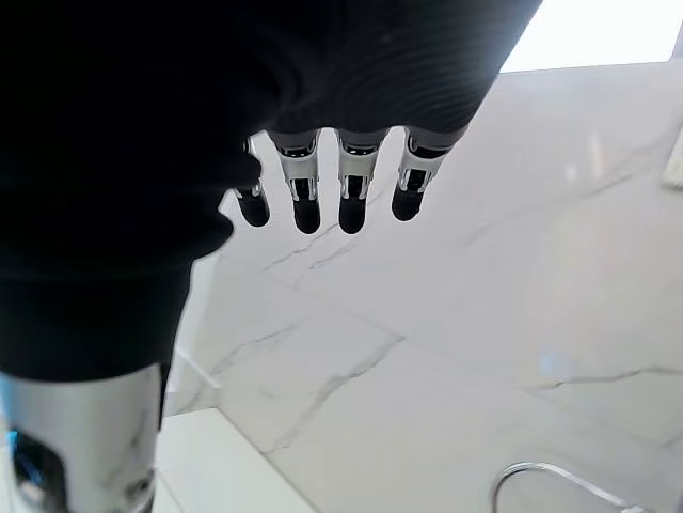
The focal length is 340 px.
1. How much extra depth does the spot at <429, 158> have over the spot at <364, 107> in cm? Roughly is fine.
6 cm
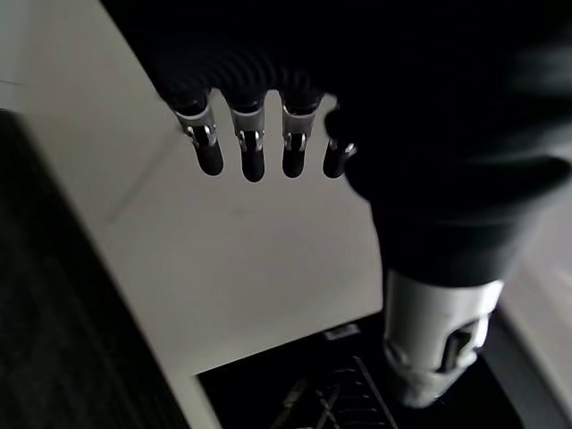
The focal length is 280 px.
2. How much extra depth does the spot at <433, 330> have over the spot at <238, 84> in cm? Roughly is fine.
7 cm
